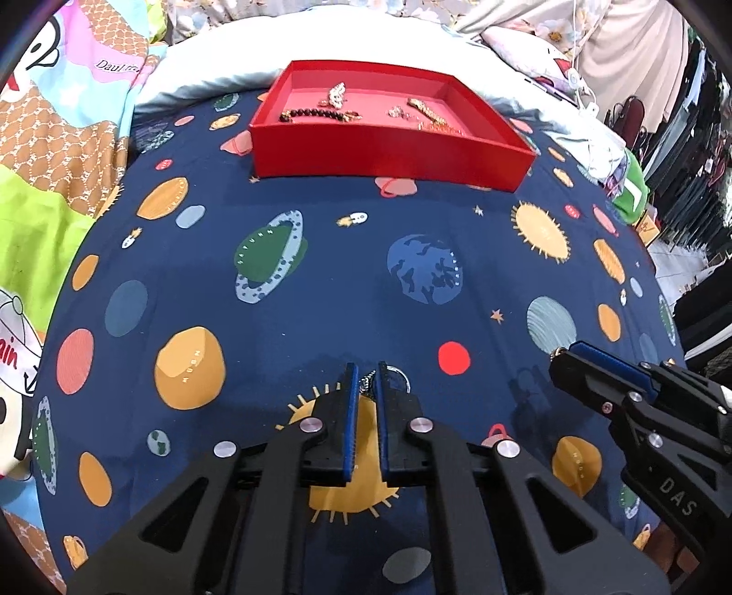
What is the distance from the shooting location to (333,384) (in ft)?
0.444

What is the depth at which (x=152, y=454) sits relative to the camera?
98 millimetres

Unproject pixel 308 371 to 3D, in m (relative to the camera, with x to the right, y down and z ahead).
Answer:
(-0.029, 0.037, 0.137)

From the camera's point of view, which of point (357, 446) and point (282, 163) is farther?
point (282, 163)

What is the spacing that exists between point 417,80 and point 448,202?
265 millimetres

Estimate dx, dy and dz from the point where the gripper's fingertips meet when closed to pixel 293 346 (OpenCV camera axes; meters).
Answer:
(-0.038, -0.009, 0.011)

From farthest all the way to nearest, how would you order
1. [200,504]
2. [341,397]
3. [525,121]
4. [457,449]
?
1. [525,121]
2. [341,397]
3. [457,449]
4. [200,504]

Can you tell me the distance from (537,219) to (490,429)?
0.648 feet

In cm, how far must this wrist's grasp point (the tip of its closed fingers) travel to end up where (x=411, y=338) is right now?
3.6

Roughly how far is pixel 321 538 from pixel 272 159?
0.800ft

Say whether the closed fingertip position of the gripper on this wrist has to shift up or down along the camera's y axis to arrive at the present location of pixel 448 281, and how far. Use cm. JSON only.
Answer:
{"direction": "up", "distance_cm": 4.5}

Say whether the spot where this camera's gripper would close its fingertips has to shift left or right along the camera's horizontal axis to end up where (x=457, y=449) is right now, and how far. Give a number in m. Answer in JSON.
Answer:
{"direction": "right", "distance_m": 0.025}

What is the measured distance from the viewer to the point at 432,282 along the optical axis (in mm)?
173

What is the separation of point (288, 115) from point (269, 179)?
0.394ft

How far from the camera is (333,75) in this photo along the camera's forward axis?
11.96 inches

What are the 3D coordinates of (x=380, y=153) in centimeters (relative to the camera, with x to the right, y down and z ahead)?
(1.1, -11.0, 19.6)

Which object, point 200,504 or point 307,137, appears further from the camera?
point 307,137

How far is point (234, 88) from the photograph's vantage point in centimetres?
29.6

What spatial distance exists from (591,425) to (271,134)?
30.5cm

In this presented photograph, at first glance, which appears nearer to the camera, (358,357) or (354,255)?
(358,357)

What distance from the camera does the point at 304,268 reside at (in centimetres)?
16.6

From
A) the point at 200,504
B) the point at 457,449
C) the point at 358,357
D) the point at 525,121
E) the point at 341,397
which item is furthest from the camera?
the point at 525,121

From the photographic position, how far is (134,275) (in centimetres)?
14.8

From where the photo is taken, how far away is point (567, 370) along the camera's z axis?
0.104 m

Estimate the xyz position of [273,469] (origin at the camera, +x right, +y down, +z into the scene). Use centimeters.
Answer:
(-2.4, 4.4, 5.9)

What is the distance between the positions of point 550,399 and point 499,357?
47mm

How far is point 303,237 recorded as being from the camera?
7.00 inches
